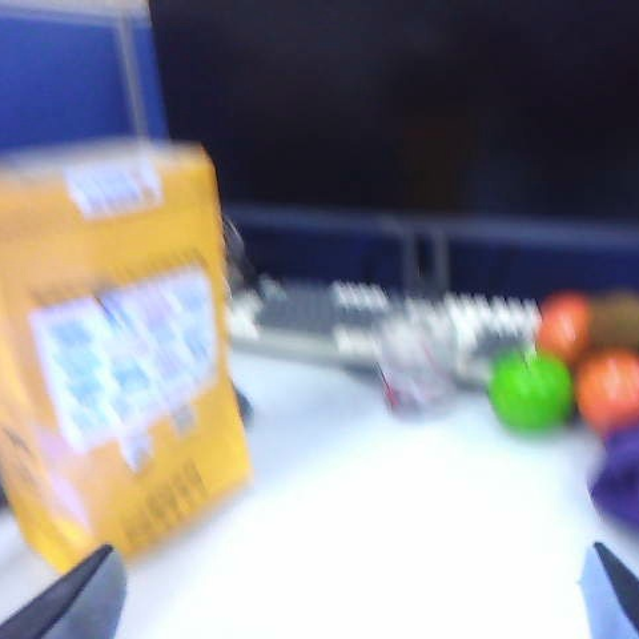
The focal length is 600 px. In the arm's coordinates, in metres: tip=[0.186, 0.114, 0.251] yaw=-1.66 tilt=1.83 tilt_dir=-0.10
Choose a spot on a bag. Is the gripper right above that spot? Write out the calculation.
Bag: at (104, 346)
Spot straight below the gripper: below the image
Offset right in the image ~ -0.188 m
Offset up in the image ~ 0.271 m
Image right, in the arm's axes = (cos(yaw), sin(yaw)) = (cos(-1.66), sin(-1.66)) = (-0.089, -0.996)
Image up, in the arm's axes = (-sin(yaw), cos(yaw)) = (0.996, -0.089)
Move = offset right * image right + offset up * image up = -0.188 * (-0.089, -0.996) + 0.271 * (0.996, -0.089) = (0.287, 0.163) m
Goal = tip + move = (0.186, 0.114) + (0.287, 0.163) = (0.473, 0.277) m
Length of the move = sqrt(0.287**2 + 0.163**2) = 0.330 m
Lined up (within 0.02 m)? 0.330 >= 0.02, so no
